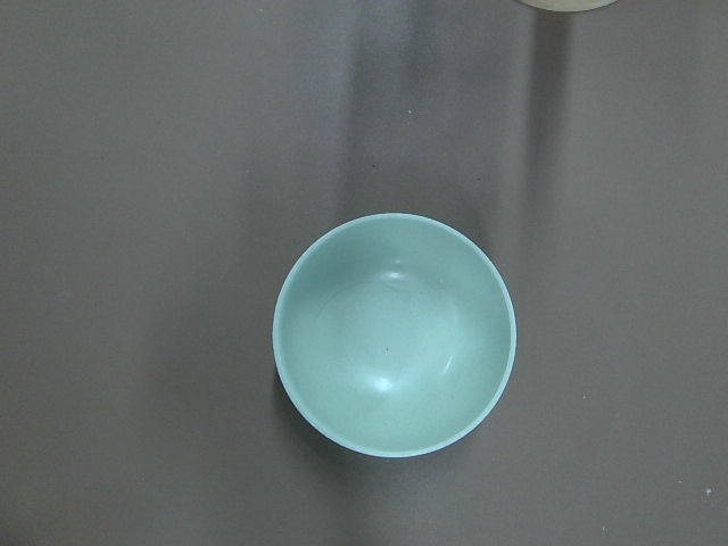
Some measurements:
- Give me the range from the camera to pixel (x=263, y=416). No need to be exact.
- approximately 34 centimeters
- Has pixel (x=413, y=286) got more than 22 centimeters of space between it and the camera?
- yes
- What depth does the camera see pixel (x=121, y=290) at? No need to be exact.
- approximately 35 centimeters
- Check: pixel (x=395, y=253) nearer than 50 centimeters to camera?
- yes
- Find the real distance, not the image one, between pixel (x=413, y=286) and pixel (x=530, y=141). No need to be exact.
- approximately 13 centimeters
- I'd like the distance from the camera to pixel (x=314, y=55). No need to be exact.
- approximately 36 centimeters
